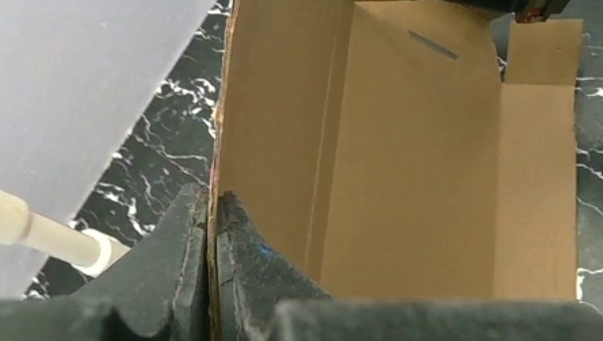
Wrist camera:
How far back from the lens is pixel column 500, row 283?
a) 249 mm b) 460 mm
b
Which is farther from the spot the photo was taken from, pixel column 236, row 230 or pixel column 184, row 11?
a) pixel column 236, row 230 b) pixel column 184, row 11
b
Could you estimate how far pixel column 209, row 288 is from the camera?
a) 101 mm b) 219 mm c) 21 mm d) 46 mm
a
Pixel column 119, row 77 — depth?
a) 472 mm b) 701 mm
b
